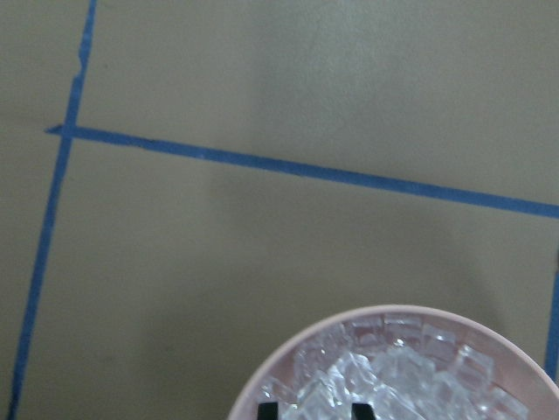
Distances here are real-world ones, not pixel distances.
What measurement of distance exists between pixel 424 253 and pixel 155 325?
0.721 feet

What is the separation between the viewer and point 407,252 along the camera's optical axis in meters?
0.32

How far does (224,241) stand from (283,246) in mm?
47

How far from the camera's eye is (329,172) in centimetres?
32.4

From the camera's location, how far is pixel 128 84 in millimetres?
337

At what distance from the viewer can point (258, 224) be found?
1.063 feet

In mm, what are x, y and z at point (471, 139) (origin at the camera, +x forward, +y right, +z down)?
(321, 152, -55)

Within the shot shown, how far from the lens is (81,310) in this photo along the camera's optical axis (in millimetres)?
326

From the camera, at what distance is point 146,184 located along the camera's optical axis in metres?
0.33

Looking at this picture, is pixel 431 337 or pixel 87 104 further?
pixel 87 104

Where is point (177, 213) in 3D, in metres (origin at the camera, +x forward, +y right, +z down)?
(0.328, -0.083, 0.004)

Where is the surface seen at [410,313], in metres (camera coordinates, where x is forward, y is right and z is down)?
(0.226, 0.072, 0.059)

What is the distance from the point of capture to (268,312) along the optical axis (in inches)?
12.55

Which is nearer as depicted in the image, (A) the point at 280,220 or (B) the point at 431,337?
(B) the point at 431,337

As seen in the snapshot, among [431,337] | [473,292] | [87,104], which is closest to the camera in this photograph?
[431,337]

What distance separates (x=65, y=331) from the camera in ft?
1.07

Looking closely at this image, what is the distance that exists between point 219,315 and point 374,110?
8.08 inches

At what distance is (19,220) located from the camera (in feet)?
1.09

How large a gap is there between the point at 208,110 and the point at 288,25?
0.317 feet

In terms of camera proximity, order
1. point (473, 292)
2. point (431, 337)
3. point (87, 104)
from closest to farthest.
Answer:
point (431, 337), point (473, 292), point (87, 104)

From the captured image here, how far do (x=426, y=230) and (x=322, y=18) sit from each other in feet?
0.63

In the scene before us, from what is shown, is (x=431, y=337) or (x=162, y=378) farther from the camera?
(x=162, y=378)

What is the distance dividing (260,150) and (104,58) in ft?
0.51
